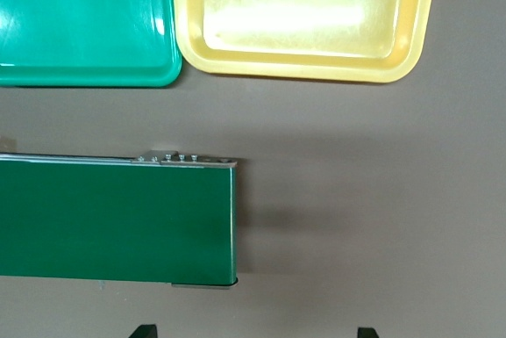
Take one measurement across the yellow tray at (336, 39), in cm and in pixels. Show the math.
Real span ≈ 26.4 cm
Edge pixels: (177, 41), (423, 41)
Span in the image = 423 − 177 = 246 px
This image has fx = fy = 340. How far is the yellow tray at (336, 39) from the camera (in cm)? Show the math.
Depth = focal length × real span / span in the image = 340 × 26.4 / 246 = 36.5 cm
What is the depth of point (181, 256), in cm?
41.0
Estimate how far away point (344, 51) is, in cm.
38.9
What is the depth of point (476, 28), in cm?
37.7
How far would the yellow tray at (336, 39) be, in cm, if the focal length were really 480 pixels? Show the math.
Depth = focal length × real span / span in the image = 480 × 26.4 / 246 = 51.5 cm
